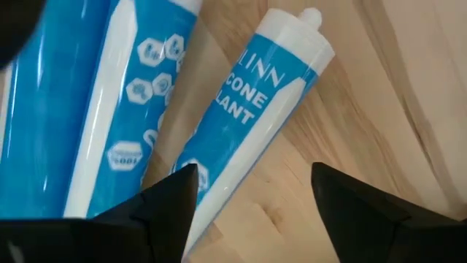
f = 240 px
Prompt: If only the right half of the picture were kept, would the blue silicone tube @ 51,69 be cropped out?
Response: yes

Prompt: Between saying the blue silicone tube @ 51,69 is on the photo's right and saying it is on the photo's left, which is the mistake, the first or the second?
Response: the first

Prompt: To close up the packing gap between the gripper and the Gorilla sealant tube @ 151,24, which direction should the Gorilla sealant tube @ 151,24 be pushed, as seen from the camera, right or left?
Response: right

